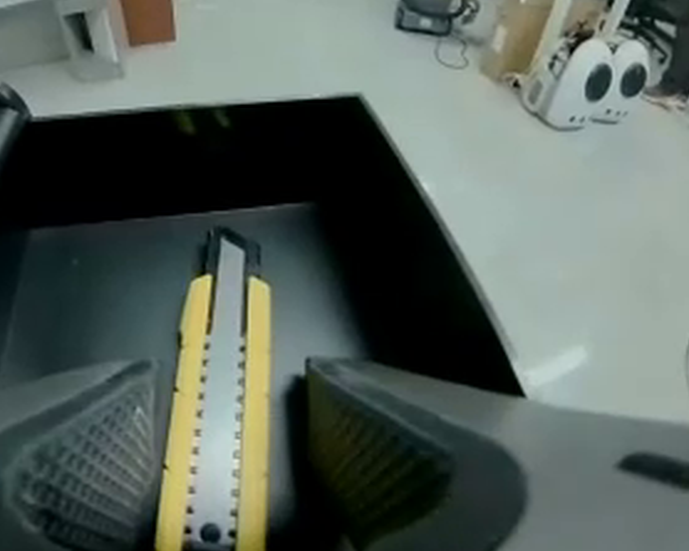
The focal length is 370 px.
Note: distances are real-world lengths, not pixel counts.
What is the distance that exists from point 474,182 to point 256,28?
1.52m

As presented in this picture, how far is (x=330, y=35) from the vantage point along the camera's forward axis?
1.89m

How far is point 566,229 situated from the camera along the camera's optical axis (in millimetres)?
1338

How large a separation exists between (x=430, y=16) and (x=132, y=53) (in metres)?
1.76

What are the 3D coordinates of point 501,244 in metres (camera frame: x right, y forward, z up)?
(0.517, 1.256, 0.086)

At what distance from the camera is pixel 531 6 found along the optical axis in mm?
1481

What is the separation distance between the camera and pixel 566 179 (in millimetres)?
1487

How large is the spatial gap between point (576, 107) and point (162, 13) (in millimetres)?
2131

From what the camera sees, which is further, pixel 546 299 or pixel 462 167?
pixel 462 167

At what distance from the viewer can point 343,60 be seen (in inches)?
68.53

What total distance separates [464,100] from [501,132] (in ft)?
0.83

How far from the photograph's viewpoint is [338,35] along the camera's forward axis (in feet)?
6.26

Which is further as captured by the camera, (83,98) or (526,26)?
(526,26)

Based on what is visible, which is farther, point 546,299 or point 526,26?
point 526,26

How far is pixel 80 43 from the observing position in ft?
4.03

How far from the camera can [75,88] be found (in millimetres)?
1317

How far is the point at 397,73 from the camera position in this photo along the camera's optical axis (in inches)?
68.95

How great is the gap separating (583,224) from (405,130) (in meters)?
0.77

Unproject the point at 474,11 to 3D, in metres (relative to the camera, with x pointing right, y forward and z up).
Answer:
(0.887, 1.955, 1.526)

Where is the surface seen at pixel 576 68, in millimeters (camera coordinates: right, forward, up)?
(1065, 1437, 819)

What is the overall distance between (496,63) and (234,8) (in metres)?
1.66
